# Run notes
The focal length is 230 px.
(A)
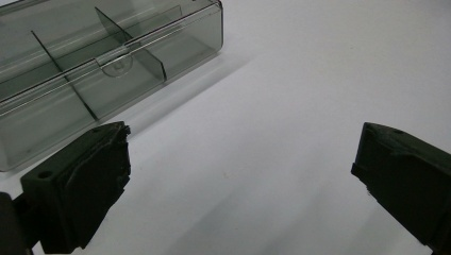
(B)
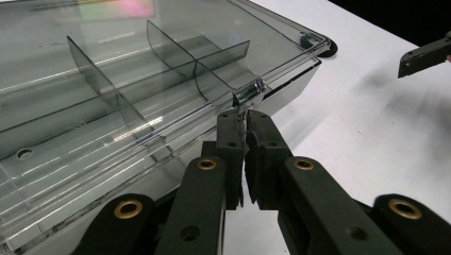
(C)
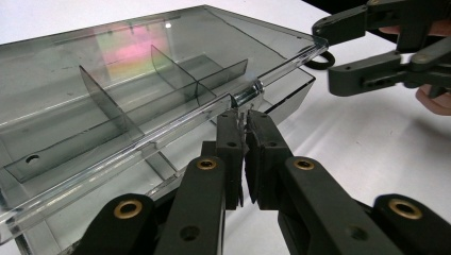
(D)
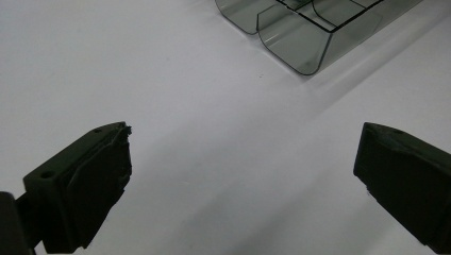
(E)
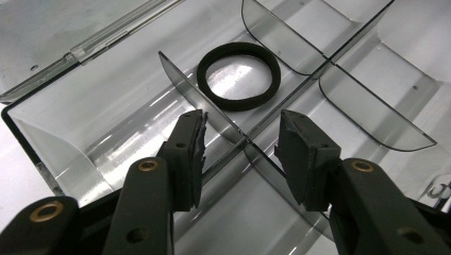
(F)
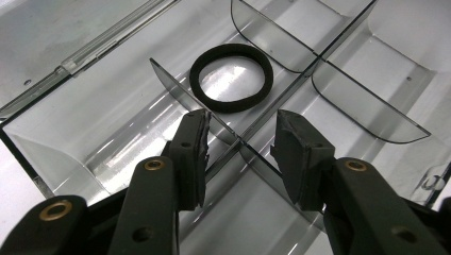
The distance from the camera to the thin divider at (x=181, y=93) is 11.4 cm.
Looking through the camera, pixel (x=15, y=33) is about 14.8 cm away.
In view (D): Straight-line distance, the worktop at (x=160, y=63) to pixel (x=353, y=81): 15.1 cm.
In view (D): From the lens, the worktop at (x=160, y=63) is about 19.2 cm away.
